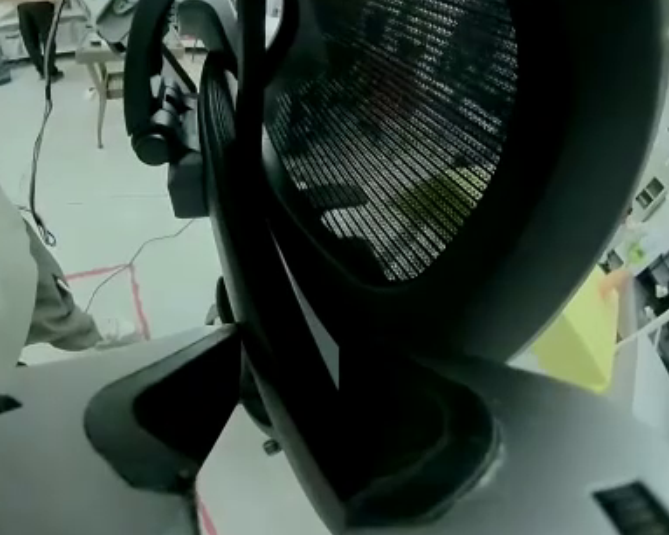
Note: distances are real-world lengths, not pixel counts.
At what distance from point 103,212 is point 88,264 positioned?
325mm

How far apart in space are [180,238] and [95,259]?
17.07 inches

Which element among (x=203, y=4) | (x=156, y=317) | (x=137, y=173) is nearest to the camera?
(x=203, y=4)

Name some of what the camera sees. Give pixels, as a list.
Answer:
- backrest (409, 84)

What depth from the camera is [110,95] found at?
1066 mm

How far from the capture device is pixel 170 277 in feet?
3.557

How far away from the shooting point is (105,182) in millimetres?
1122

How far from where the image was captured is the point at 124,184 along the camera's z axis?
1.174m

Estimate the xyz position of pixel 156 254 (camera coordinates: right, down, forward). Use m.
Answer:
(-0.843, -0.028, 1.096)

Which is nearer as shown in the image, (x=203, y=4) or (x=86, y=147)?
(x=203, y=4)

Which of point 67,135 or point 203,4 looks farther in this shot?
point 67,135

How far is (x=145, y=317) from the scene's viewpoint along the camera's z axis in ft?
3.147

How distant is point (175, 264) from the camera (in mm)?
1121

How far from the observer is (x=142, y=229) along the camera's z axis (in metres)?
1.115

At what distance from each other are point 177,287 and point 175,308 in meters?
0.101

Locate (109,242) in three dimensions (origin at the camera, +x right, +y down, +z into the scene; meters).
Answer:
(-1.082, -0.069, 1.008)

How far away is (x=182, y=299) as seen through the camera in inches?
42.04

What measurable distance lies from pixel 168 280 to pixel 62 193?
88.3 centimetres
